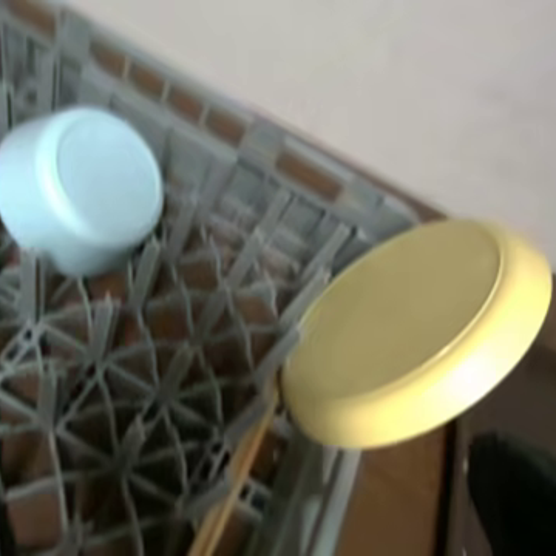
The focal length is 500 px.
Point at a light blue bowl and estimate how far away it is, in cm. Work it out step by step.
Location: (77, 176)
Edges: (56, 113), (103, 271)
Apparent span = √((103 − 56)² + (271 − 113)²) = 165 px
True span ≈ 10.9 cm
Depth = focal length × true span / apparent span = 500 × 10.9 / 165 = 33.0 cm
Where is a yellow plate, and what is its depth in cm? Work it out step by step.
Location: (420, 325)
Edges: (295, 418), (533, 248)
Apparent span = √((533 − 295)² + (418 − 248)²) = 292 px
True span ≈ 16.6 cm
Depth = focal length × true span / apparent span = 500 × 16.6 / 292 = 28.4 cm
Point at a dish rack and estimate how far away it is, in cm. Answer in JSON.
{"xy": [111, 372], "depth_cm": 34.9}
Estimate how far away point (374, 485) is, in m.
0.378
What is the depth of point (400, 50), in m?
0.494
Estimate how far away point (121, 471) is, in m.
0.317
